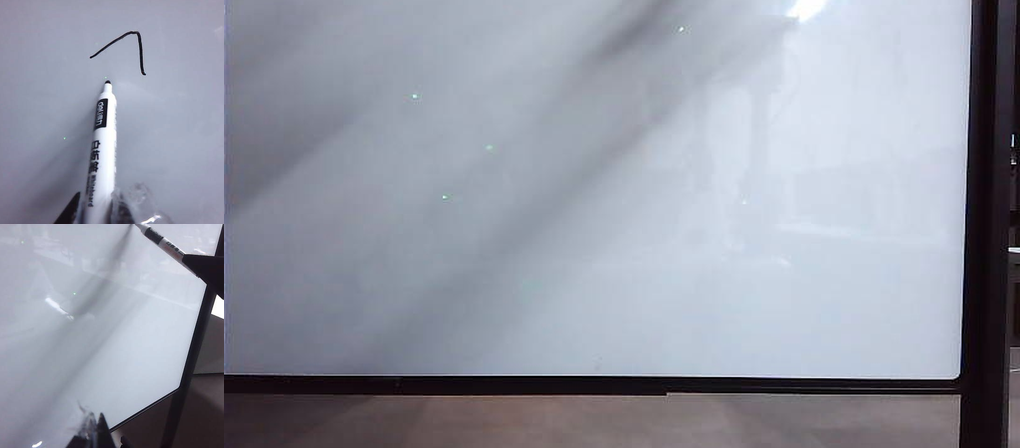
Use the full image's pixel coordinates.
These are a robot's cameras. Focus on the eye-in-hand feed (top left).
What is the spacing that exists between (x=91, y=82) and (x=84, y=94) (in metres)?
0.014

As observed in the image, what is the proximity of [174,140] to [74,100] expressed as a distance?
0.092 metres

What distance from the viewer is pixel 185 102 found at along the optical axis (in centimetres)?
16.6

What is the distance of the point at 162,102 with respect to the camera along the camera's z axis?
0.171 m

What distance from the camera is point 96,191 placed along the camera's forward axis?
0.103 meters

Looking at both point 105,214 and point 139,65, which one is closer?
point 105,214

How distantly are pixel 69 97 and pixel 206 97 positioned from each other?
4.47 inches

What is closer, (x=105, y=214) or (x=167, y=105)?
(x=105, y=214)

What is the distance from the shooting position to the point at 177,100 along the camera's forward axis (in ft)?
0.549

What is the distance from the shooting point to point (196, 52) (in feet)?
0.498

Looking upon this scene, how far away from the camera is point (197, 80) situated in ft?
0.517

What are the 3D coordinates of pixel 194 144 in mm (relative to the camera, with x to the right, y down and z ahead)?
(67, 26, 173)

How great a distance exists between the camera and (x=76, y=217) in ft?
0.268

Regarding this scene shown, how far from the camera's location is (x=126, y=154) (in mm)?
193

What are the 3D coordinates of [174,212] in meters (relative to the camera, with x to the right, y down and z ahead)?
(0.056, 0.091, 0.195)

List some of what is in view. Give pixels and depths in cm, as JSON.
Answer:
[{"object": "slim white cylindrical marker pen", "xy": [100, 156], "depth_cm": 11.6}]

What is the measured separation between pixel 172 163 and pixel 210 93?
6.6 cm
